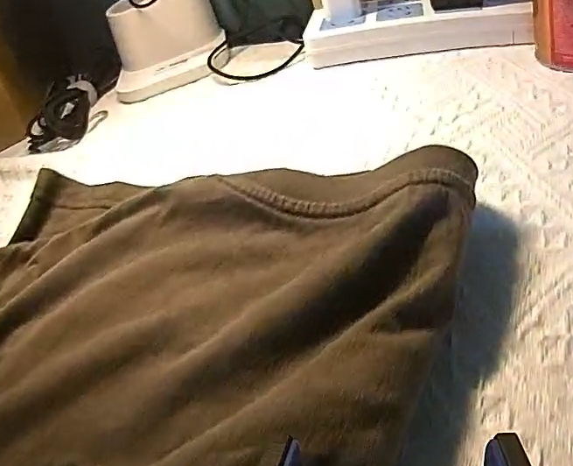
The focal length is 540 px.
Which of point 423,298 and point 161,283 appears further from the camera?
point 161,283

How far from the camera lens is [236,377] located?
166 mm

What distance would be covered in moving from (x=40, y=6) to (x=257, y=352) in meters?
0.482

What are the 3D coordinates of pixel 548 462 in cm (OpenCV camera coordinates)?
(7.4, 6.5, 13.2)

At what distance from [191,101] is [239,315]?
25.6cm

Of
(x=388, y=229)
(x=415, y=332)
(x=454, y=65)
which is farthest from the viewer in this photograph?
(x=454, y=65)

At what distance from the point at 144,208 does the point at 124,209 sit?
1.2 cm

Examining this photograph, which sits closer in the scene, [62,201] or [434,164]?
[434,164]

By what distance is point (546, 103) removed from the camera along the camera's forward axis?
0.888ft

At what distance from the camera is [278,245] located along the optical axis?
0.702ft

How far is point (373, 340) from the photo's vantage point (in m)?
0.153

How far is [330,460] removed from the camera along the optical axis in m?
0.129

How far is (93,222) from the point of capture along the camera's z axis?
262mm

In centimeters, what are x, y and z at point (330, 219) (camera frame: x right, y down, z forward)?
(1.7, -0.5, 21.1)

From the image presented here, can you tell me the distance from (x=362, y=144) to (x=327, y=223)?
9.1cm

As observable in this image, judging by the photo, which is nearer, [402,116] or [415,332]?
[415,332]

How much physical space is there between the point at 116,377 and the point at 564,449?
0.499 feet

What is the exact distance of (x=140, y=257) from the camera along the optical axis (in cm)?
23.3

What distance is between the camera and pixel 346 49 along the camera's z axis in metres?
0.367

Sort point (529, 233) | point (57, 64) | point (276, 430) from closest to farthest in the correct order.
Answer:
point (276, 430) < point (529, 233) < point (57, 64)

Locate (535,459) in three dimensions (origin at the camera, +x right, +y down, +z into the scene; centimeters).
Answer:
(7.1, 6.5, 13.4)

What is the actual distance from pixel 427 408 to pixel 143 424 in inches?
3.66

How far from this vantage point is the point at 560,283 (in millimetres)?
178
